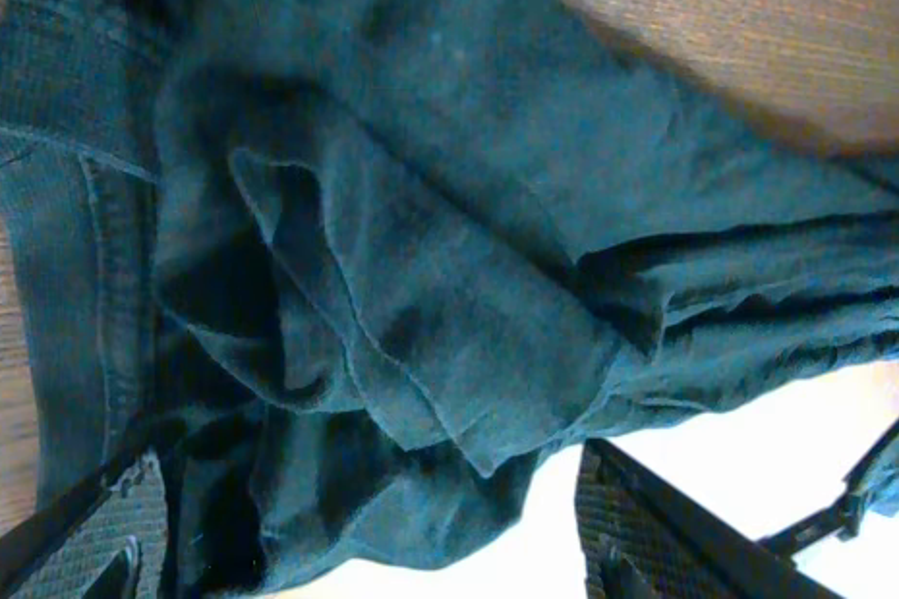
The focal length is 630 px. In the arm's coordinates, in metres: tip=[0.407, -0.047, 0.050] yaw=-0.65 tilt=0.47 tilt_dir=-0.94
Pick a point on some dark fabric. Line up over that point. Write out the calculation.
Dark fabric: at (418, 250)
Spot straight below the gripper: (278, 314)
Offset right in the picture ≈ 0.033 m
Offset up in the picture ≈ 0.005 m
Picture right, in the arm's axes = (cos(yaw), sin(yaw)) = (cos(-0.65), sin(-0.65)) = (0.796, -0.605)
Picture up, in the arm's axes = (-sin(yaw), cos(yaw)) = (0.605, 0.796)
Move = offset right · picture right + offset up · picture up = 0.033 · (0.796, -0.605) + 0.005 · (0.605, 0.796) = (0.029, -0.016) m
New position = tip + move = (0.407, -0.047) + (0.029, -0.016) = (0.436, -0.063) m
Length of the move = √(0.029² + (-0.016)²) = 0.033 m
Lined up already (within 0.02 m)? 0.033 ≥ 0.02, so no
